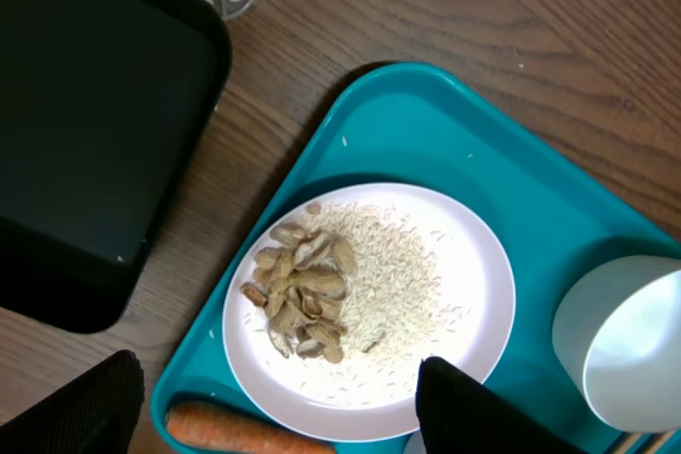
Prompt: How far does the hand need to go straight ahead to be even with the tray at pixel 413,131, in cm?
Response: 17.2 centimetres

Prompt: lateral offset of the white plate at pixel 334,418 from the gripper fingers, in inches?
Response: Right 1.5 inches

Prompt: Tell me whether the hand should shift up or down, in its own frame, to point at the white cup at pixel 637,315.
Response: Down

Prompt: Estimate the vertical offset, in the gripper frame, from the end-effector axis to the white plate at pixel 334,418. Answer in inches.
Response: Down 7.0 inches

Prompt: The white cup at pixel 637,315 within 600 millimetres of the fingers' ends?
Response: Yes

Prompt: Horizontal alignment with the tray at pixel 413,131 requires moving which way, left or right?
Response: Right

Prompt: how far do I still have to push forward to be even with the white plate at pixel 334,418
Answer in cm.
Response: 13.2 centimetres

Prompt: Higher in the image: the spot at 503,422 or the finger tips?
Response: The finger tips

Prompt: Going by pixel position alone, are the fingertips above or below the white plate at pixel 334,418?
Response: Above

